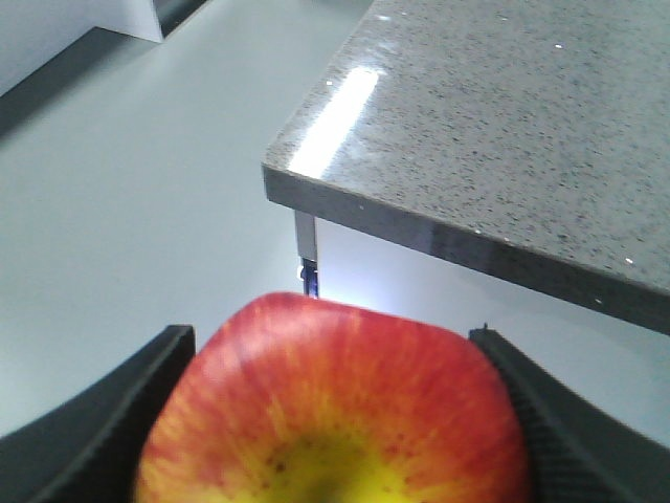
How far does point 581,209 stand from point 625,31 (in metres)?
0.256

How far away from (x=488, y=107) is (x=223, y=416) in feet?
1.284

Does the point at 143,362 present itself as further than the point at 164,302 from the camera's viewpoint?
No

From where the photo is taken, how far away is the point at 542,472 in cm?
8.0

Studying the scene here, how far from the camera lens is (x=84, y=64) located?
1.924 meters

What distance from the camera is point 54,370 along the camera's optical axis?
1173 mm

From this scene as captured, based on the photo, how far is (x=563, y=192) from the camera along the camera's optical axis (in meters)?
0.361

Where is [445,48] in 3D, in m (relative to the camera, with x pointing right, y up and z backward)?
(0.102, 0.170, -0.478)

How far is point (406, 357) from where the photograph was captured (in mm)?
90

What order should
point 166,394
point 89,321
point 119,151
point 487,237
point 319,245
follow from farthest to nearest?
point 119,151
point 89,321
point 319,245
point 487,237
point 166,394

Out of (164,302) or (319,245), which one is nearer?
(319,245)

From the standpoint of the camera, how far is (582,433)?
2.97 inches

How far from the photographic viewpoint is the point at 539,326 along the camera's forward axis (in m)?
0.376

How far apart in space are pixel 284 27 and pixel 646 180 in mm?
1936

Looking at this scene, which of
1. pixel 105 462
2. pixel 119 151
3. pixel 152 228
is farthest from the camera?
pixel 119 151

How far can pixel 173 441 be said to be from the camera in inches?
3.24

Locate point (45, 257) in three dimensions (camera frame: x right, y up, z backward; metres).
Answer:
(-0.759, -0.061, -1.369)

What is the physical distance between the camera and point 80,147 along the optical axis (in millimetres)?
1638

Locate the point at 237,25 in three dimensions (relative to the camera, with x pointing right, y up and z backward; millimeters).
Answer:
(-393, 839, -2094)

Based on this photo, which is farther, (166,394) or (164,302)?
(164,302)

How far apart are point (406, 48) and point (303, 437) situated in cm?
45.1

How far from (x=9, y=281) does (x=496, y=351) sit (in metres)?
1.494

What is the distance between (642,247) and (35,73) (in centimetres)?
210.1
